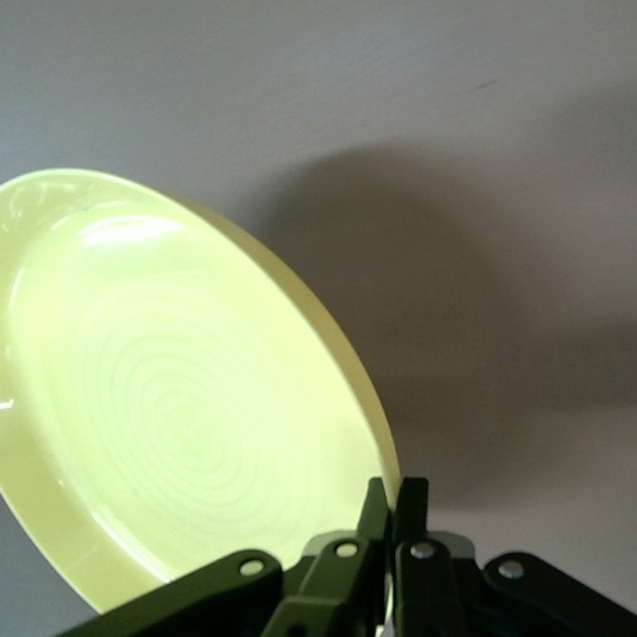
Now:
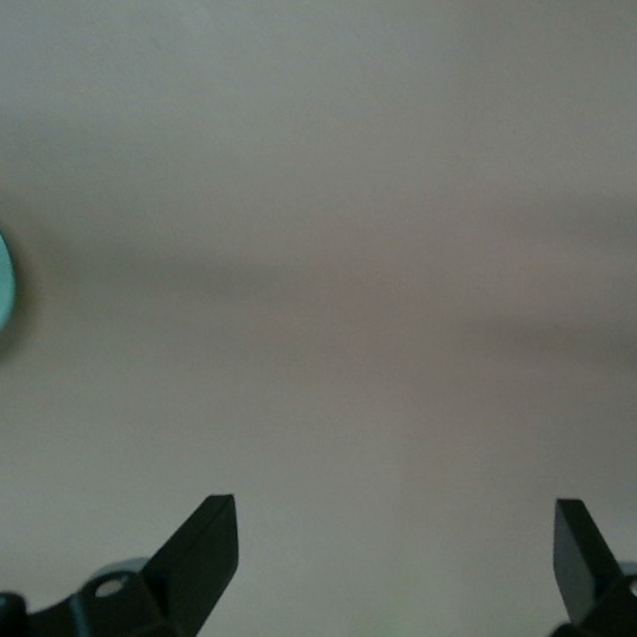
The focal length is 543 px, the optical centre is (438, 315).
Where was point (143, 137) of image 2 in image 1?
[499, 252]
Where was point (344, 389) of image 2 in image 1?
out of view
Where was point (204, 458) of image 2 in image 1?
out of view
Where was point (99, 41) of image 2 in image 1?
[401, 106]
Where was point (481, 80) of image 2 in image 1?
out of view
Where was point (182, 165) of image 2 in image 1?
[579, 283]
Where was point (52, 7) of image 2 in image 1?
[319, 80]
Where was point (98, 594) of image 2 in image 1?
on the gripper
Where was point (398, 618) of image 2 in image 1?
out of view
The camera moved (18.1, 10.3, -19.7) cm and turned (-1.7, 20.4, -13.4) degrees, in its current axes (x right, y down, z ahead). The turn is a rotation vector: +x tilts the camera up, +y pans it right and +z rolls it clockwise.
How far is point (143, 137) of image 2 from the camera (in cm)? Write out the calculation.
Same point in image 1: (499, 252)
Lens distortion: small
Corrected for the turn = (499, 252) rotated by (1.7, -20.4, 13.4) degrees = (320, 227)
Shift in x = 320 - 143 = 177 px
Pixels from centre = 320 - 438 = -118 px
Depth = (focal length · move right - pixels from centre · move ahead) / shift = (543 · 18.1 - (-118) · (-19.7)) / 177 = (9828.3 - 2324.6) / 177 = 7503.7 / 177 = 42.4 cm
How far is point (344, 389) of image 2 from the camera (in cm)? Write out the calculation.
Same point in image 1: out of view, so can't triangulate
Estimated depth ≈ 48.6 cm
